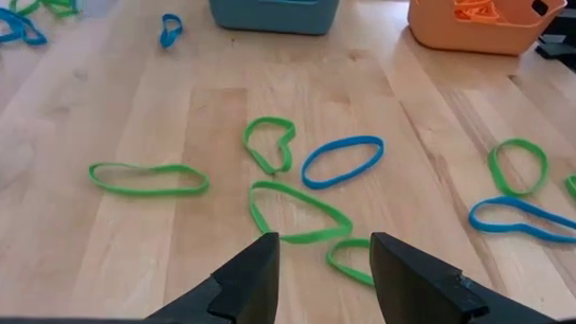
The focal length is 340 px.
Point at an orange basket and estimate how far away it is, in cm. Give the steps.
Pixel: (498, 27)
Opposite edges: (410, 27), (545, 27)
Span in the image = 545 - 410 = 135 px
Real span ~ 14.3 cm
Depth = focal length * real span / span in the image = 340 * 14.3 / 135 = 36.0 cm
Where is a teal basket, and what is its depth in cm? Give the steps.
Pixel: (286, 16)
Opposite edges: (214, 17), (334, 17)
Span in the image = 334 - 214 = 120 px
Real span ~ 13.1 cm
Depth = focal length * real span / span in the image = 340 * 13.1 / 120 = 37.1 cm
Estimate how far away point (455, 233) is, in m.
0.222
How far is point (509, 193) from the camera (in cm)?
24.8
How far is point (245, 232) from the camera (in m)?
0.210
